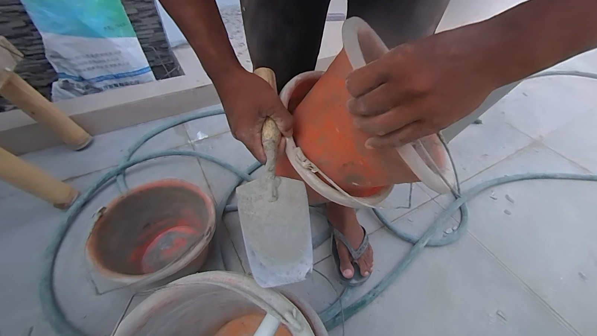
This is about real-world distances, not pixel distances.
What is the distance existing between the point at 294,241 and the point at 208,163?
1.984ft

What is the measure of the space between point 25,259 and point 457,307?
104.7 centimetres

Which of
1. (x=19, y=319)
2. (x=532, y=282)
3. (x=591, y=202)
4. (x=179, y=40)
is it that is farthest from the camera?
(x=179, y=40)

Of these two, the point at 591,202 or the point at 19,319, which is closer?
the point at 19,319

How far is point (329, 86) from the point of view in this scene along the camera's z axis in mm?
318

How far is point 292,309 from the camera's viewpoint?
287 millimetres

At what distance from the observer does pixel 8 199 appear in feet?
2.49

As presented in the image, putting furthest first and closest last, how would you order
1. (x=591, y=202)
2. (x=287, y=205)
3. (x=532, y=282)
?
(x=591, y=202), (x=532, y=282), (x=287, y=205)

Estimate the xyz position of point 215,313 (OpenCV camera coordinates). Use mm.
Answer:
(-132, 231, 407)

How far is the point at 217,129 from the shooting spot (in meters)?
0.94

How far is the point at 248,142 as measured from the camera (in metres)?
0.32

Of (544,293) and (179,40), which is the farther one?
(179,40)

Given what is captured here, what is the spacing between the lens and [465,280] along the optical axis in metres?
0.62

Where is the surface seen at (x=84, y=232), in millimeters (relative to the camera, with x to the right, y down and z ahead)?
(-575, 173, 690)

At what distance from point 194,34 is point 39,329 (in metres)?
0.68

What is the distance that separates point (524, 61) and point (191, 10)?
1.059ft

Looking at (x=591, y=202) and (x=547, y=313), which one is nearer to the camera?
(x=547, y=313)

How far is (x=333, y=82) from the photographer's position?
31.3cm

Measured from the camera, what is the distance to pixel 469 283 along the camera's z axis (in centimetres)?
61.7

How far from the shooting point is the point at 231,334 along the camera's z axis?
1.485 feet

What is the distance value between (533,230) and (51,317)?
120.4 centimetres

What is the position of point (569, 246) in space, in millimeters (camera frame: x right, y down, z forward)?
(740, 215, 700)

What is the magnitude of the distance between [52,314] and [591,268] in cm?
127.5
